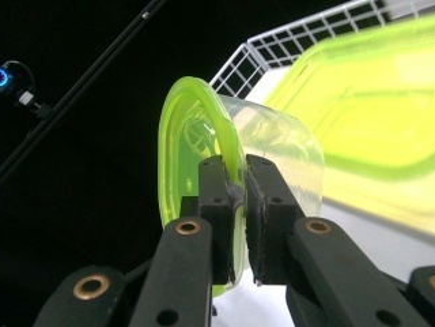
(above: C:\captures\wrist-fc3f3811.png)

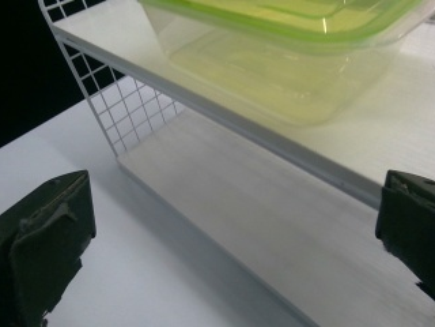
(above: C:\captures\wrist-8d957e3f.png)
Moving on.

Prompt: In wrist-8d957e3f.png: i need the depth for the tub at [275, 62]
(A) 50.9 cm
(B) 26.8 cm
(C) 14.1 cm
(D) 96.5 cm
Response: C

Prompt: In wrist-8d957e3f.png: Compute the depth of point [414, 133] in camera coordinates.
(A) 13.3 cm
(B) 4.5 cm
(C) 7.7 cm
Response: A

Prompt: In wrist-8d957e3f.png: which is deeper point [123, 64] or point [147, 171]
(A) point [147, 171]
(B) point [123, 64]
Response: A

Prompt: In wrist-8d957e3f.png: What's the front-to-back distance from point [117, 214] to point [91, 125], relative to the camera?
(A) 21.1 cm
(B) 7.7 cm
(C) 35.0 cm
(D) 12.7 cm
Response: D

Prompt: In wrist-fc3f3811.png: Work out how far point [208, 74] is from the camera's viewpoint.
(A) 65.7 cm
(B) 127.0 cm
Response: B

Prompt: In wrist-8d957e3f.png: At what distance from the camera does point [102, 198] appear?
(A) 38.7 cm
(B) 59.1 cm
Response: A

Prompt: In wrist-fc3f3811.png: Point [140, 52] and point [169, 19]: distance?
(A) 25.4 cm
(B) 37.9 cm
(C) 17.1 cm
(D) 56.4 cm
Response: C

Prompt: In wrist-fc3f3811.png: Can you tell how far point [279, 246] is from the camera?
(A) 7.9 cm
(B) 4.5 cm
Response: A

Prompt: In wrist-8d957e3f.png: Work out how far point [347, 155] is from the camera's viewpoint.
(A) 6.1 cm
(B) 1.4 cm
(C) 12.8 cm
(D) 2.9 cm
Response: C

